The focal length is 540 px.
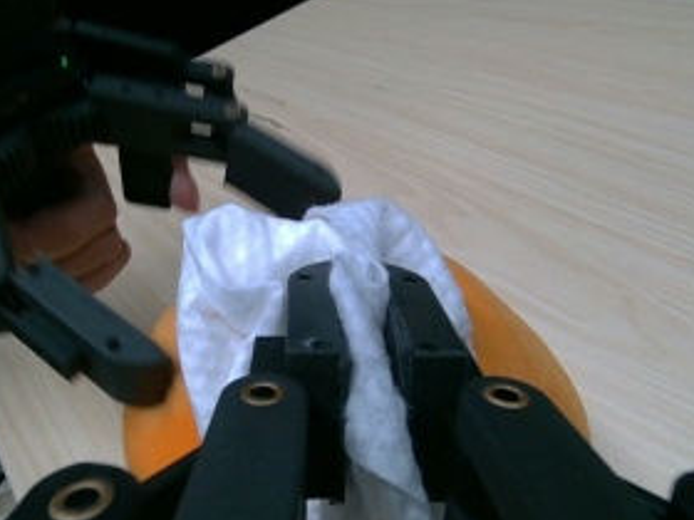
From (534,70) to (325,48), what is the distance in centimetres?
19.5

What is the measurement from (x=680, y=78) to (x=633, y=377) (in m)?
0.244

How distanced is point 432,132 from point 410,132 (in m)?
0.015

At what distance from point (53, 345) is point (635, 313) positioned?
0.228 meters

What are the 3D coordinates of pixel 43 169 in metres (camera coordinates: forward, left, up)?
(0.175, 0.104, 0.031)

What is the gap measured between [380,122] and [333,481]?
0.346 m

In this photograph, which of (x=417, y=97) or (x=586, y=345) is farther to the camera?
(x=417, y=97)

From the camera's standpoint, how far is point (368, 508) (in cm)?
7.5

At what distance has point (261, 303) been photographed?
9.0cm

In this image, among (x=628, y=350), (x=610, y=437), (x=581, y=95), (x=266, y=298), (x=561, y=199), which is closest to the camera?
(x=266, y=298)

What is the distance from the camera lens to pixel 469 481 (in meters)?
0.064

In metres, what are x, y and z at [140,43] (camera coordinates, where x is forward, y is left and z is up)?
(0.182, 0.072, 0.076)

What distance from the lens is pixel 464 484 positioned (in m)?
0.065

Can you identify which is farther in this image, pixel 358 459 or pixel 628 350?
pixel 628 350

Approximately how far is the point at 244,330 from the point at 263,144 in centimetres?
9.4

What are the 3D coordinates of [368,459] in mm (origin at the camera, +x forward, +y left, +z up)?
(73, -3, -27)

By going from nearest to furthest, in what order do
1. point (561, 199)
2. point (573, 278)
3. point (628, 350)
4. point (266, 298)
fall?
point (266, 298), point (628, 350), point (573, 278), point (561, 199)

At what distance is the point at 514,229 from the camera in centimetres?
29.2

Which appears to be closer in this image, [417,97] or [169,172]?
[169,172]

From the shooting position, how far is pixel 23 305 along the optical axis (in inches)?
4.97

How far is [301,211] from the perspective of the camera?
0.173m

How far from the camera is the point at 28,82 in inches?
6.24

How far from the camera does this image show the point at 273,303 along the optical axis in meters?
0.090
